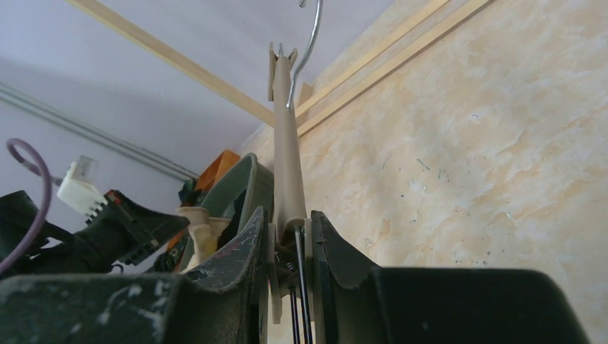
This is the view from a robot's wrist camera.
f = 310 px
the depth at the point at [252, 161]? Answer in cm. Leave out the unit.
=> 55.6
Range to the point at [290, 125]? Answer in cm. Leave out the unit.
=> 19.0
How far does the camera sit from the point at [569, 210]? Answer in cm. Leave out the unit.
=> 20.0
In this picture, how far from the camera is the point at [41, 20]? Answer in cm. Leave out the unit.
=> 63.9
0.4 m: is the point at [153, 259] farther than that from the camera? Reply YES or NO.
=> YES
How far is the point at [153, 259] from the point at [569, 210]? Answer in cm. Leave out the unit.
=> 91.2
